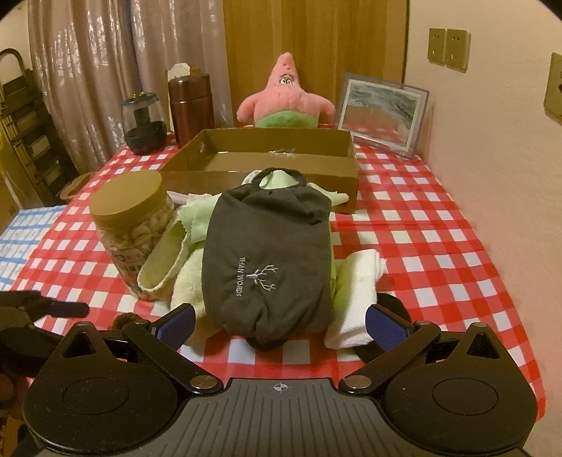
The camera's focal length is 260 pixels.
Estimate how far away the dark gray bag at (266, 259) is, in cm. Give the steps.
Actual span ~ 11.4 cm
Edge pixels: (202, 260), (331, 258)
Span in pixels = sqrt((331 - 202)**2 + (260 - 258)**2) = 129 px
Depth = focal length * actual span / span in pixels = 260 * 11.4 / 129 = 23.0 cm
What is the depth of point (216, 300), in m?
0.21
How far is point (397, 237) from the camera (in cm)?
36.5
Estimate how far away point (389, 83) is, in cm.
49.6
